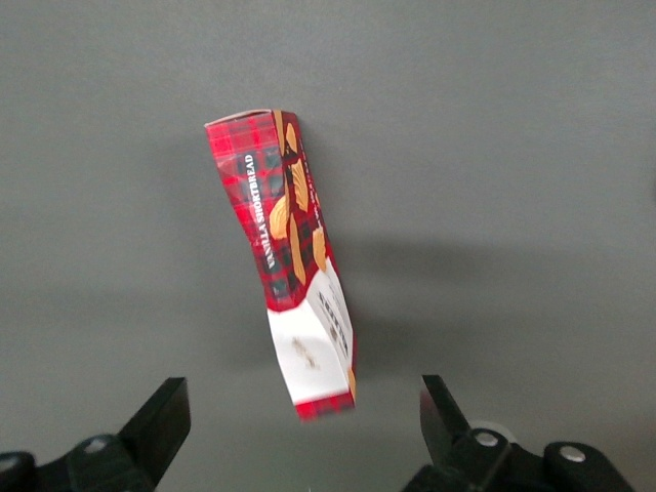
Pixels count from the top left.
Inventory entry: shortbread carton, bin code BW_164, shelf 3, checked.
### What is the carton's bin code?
The bin code is BW_164.

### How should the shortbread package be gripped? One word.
Gently

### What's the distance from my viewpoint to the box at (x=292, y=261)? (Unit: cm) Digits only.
26.2

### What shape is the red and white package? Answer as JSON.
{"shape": "rectangular box"}

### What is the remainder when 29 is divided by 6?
The remainder is 5.

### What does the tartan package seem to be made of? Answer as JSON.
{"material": "cardboard"}

